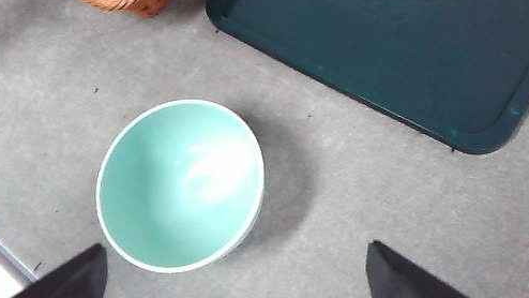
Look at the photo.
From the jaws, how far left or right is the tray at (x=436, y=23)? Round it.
15 cm to the right

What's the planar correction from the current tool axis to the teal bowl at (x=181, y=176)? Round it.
4 cm to the left; 9 cm down

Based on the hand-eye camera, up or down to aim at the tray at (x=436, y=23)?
up

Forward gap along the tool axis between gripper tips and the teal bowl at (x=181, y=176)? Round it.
24 cm

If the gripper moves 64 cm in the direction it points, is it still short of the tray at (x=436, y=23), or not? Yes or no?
no

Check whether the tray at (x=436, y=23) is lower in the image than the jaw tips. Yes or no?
no

